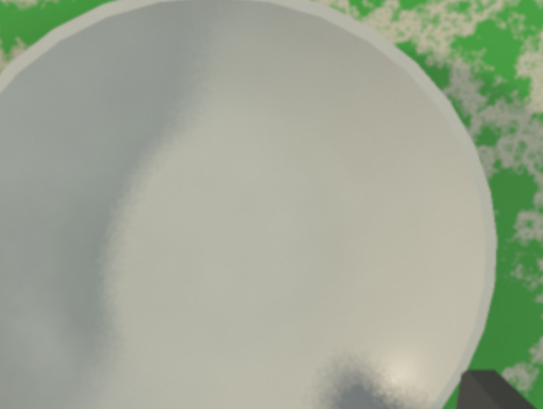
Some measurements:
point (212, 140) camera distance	6.7 in
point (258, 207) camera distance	7.0 in
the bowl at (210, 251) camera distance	7.1 in
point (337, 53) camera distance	5.9 in
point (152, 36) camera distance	5.7 in
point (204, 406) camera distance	7.4 in
